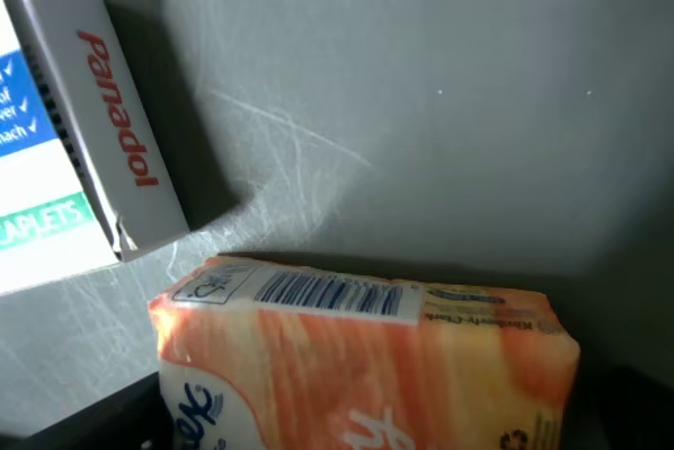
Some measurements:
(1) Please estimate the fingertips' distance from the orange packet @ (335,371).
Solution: 2.9 centimetres
